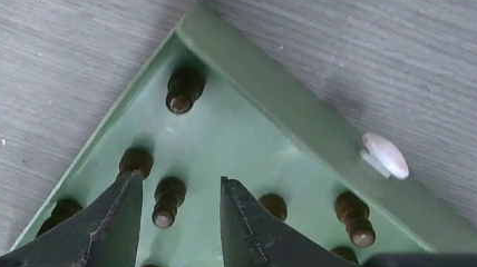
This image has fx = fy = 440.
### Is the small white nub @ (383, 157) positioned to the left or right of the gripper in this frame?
Right.

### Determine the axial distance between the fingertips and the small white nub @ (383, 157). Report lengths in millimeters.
13 millimeters.

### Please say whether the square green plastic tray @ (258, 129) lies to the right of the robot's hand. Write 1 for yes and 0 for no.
1

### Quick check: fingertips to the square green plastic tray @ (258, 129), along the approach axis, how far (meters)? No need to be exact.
0.05 meters.

